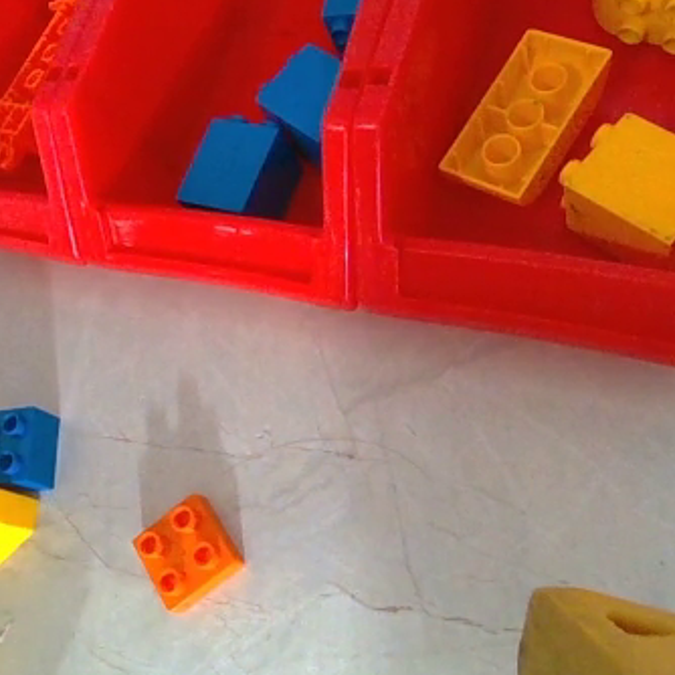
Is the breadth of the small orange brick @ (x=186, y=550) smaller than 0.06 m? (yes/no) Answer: Yes.
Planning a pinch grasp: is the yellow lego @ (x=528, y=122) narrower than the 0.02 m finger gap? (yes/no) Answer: No.
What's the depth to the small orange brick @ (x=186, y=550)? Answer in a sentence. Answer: Its depth is about 0.290 m.
